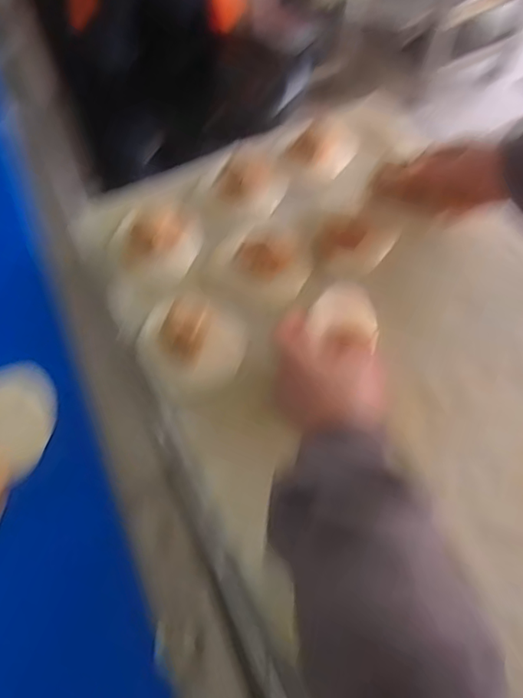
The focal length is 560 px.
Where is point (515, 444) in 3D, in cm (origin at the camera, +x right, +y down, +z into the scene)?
(21.0, 7.7, 50.0)

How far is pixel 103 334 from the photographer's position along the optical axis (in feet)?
1.67

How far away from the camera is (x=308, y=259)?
21.54 inches

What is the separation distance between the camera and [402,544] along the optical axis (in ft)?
1.01

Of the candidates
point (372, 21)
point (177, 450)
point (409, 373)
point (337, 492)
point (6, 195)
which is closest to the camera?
point (337, 492)

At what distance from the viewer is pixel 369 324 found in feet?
1.58

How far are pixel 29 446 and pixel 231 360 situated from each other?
192 millimetres

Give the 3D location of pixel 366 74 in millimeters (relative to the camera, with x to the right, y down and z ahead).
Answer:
(342, -901, 1771)

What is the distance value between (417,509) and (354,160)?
15.58 inches

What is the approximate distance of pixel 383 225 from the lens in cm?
56.1

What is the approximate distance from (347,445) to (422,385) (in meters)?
0.20

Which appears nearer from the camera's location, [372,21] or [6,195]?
[6,195]

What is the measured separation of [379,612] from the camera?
28.9cm

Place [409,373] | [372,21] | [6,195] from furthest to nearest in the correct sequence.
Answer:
[372,21] > [6,195] > [409,373]

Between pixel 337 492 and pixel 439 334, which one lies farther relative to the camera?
pixel 439 334

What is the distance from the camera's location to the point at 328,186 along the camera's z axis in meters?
0.59

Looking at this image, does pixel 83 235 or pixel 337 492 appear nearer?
pixel 337 492

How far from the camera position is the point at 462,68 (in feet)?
5.89

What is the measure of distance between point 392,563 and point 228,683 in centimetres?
21.5

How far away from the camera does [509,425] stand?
0.51 metres

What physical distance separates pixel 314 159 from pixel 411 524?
0.41 m

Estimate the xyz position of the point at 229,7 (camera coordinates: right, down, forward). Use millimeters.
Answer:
(-67, -742, 1132)

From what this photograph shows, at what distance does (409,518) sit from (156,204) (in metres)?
0.39
